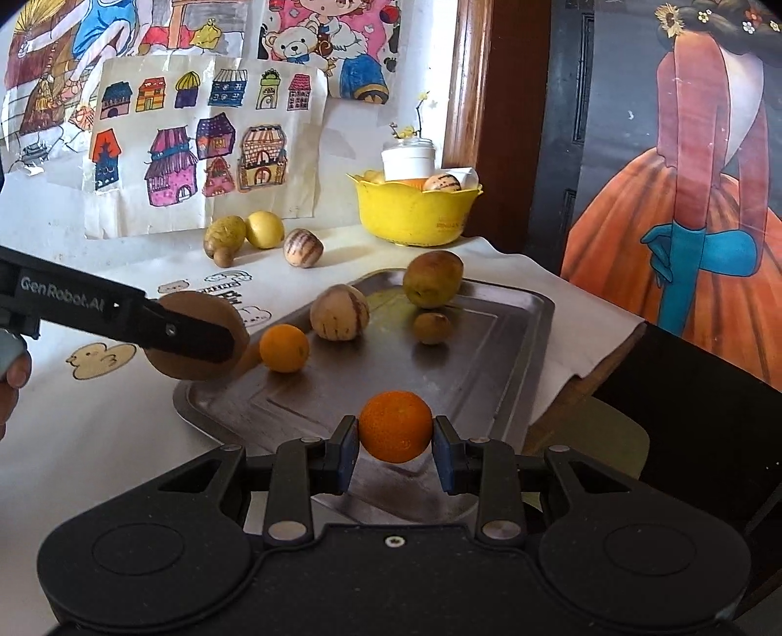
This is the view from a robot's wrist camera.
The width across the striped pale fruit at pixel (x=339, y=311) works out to 4.6cm.
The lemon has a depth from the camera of 46.6cm.
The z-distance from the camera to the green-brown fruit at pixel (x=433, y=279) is 31.9cm.
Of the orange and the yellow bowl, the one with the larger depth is the yellow bowl.
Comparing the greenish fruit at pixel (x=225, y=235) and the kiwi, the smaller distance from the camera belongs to the kiwi.
